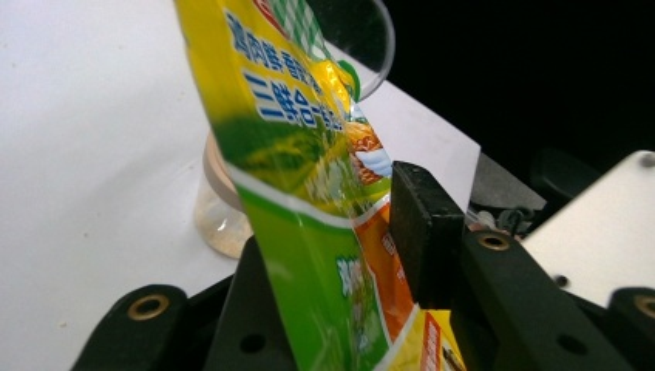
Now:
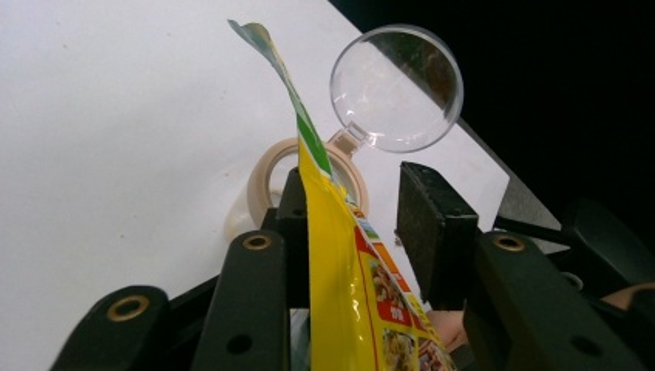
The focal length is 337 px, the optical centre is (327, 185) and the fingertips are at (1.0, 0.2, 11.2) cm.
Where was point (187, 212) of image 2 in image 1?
[154, 205]
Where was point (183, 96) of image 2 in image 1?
[141, 100]
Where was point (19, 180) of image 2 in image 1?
out of view
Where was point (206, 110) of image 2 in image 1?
[165, 111]
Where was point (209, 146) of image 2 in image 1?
[171, 142]
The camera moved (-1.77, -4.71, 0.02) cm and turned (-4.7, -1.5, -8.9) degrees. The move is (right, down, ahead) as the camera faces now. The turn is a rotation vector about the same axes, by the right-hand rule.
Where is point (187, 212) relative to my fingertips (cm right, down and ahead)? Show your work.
Same point in image 1: (154, 205)
Lens distortion: small
Without the rotation = (154, 205) rotated by (4.7, 1.5, 8.9) degrees = (166, 151)
Disparity in y = 151 - 212 = -61 px
Pixels from centre = 151 - 185 = -34 px
Depth = (focal length * move down - pixels from centre * move ahead) / disparity = (337 * (-4.71) - (-34) * 0.02) / (-61) = (-1587.27 - (-0.68)) / (-61) = -1586.59 / (-61) = 26.0 cm
Right of the camera = (x - centre x) * depth / focal length = (187 - 327) * 26.0 / 337 = -10.8 cm
Down from the camera = (y - centre y) * depth / focal length = (212 - 185) * 26.0 / 337 = 2.1 cm
From the fingertips = (right, down, depth) - fingertips = (-10.8, 2.1, 26.0) - (1.0, 0.2, 11.2) = (-11.8, 1.9, 14.8) cm
Between the fingers? no
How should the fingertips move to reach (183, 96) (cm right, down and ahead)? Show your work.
Same point in image 1: (141, 100)
Lens distortion: small
Without the rotation = (141, 100) rotated by (4.7, 1.5, 8.9) degrees = (165, 44)
Disparity in y = 44 - 96 = -52 px
Pixels from centre = 44 - 185 = -141 px
Depth = (focal length * move down - pixels from centre * move ahead) / disparity = (337 * (-4.71) - (-141) * 0.02) / (-52) = (-1587.27 - (-2.82)) / (-52) = -1584.45 / (-52) = 30.5 cm
Right of the camera ≈ -13.2 cm
Down from the camera ≈ -8.2 cm
From the fingertips = (right, down, depth) - fingertips = (-13.2, -8.2, 30.5) - (1.0, 0.2, 11.2) = (-14.2, -8.4, 19.3) cm
Between the fingers? no
